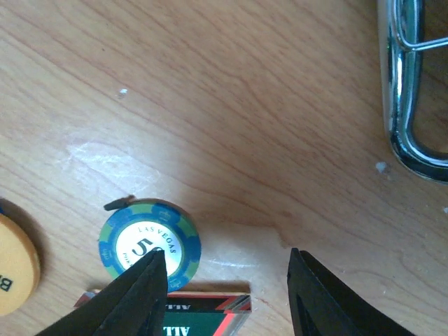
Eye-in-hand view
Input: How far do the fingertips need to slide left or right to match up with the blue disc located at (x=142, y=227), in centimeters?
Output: 3.2 to the left
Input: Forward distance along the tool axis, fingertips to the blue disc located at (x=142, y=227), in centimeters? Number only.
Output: 1.2
